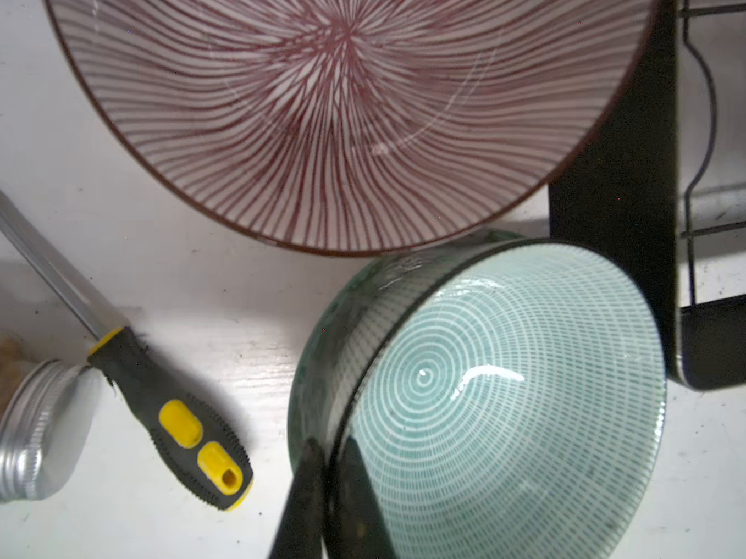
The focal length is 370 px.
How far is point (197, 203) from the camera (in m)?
0.07
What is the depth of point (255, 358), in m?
0.17
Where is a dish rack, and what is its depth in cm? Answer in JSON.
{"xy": [745, 203], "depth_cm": 18.4}
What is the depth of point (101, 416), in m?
0.16
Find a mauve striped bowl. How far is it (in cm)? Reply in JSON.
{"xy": [353, 79], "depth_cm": 11.2}
